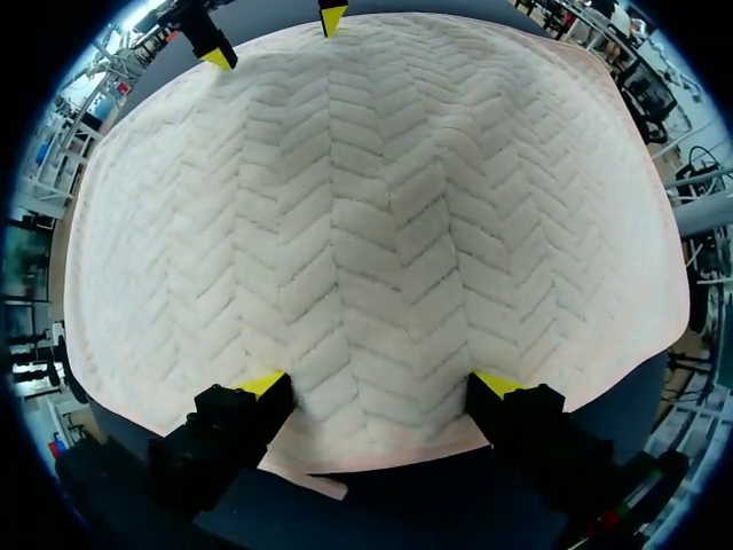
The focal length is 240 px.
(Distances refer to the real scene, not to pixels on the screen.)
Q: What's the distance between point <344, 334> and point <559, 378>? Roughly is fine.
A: My estimate is 12 centimeters.
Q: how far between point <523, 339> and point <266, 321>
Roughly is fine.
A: roughly 12 centimeters
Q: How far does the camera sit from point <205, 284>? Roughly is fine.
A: Maybe 10 centimeters.
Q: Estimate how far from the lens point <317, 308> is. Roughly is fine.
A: 10 centimeters or so.
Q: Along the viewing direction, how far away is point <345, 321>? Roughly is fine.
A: It's 10 centimeters away.
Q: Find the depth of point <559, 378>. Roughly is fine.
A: About 10 centimeters from the camera.
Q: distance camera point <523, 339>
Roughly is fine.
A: Around 10 centimeters.
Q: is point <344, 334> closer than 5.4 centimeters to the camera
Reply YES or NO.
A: NO.
